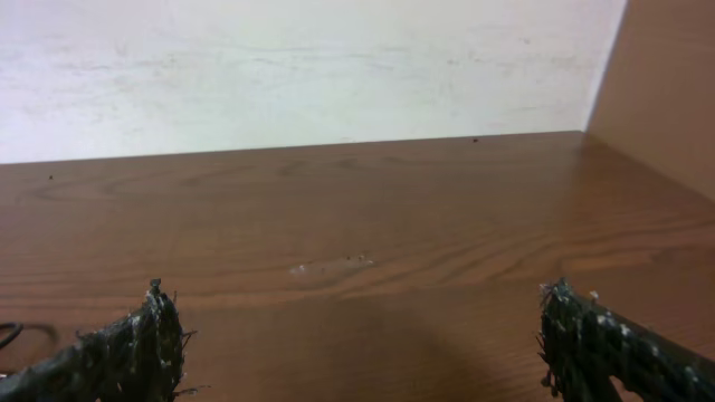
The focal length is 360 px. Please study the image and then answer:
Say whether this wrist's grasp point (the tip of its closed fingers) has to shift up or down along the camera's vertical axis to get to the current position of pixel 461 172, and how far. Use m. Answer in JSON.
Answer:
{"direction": "up", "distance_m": 0.073}

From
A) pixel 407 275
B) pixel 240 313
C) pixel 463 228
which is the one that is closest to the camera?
pixel 240 313

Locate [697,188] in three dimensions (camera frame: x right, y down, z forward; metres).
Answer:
(0.445, -0.015, 0.466)

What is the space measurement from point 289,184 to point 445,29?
328 mm

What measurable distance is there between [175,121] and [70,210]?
0.625 feet

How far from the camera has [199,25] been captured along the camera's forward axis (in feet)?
1.627

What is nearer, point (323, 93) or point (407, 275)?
point (407, 275)

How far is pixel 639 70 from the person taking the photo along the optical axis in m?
0.542

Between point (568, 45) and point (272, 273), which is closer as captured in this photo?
point (272, 273)

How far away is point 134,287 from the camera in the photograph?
1.100ft

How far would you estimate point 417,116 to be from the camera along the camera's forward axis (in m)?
0.605

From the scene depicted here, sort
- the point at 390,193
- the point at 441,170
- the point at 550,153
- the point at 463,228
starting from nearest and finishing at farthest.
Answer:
the point at 463,228, the point at 390,193, the point at 441,170, the point at 550,153

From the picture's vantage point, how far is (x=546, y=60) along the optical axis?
586mm

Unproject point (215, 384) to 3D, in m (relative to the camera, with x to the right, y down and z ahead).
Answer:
(-0.098, 0.131, 0.254)

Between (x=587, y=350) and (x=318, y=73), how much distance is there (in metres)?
0.535

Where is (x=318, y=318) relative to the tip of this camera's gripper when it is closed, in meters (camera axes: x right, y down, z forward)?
(-0.029, 0.064, 0.206)

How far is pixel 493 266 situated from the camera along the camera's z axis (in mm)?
351

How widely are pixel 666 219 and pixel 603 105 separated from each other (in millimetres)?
275

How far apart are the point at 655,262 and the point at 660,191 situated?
0.559ft

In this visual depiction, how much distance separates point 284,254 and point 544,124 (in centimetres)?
52.7

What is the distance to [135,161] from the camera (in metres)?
0.563

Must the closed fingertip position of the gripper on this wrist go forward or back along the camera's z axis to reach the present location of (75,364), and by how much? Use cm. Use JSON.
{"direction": "back", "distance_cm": 2.9}

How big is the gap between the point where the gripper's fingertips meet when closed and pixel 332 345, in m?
0.202

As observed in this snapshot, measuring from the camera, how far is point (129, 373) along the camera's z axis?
0.077m

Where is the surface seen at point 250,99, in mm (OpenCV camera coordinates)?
(-159, -153, 557)

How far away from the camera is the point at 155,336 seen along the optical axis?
0.282 feet

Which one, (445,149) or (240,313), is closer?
(240,313)
